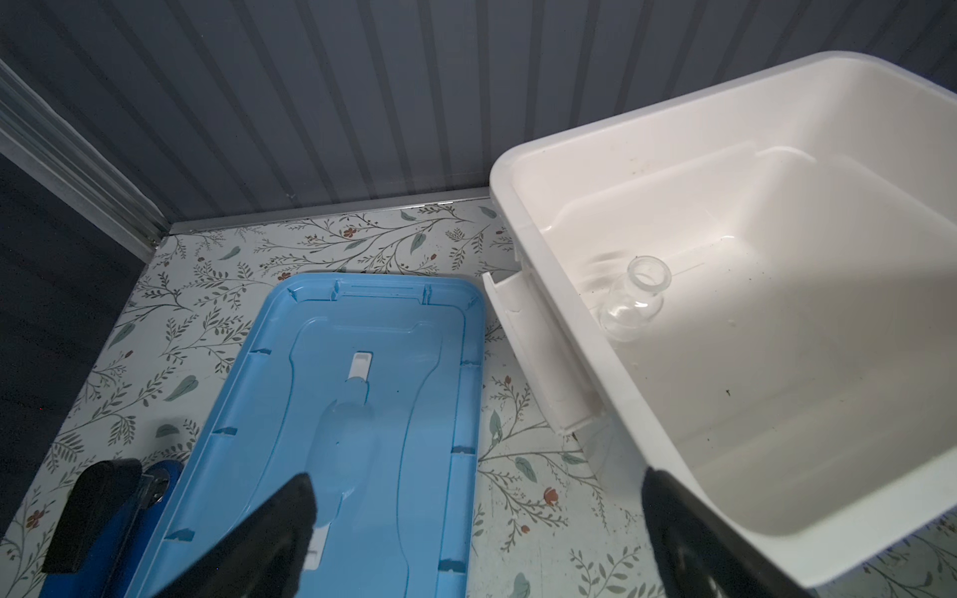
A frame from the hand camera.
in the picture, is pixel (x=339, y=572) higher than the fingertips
No.

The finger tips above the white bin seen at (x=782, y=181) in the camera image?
No.

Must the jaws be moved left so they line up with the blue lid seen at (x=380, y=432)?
yes

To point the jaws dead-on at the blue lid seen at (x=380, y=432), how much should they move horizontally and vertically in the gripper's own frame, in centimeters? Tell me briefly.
Go 8.6 cm to the left and 14.7 cm down.

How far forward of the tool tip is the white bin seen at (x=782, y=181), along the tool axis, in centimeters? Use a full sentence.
Only counting the approach direction, the white bin seen at (x=782, y=181) is forward of the fingertip plane by 27.0 cm.

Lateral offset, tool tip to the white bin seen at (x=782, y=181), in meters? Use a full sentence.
The lateral move that lines the hand up with the white bin seen at (x=782, y=181) is 0.295 m to the right.

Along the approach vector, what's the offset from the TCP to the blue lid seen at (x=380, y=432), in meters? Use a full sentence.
Measured along the approach axis, the fingertips are short of the blue lid seen at (x=380, y=432) by 0.159 m.

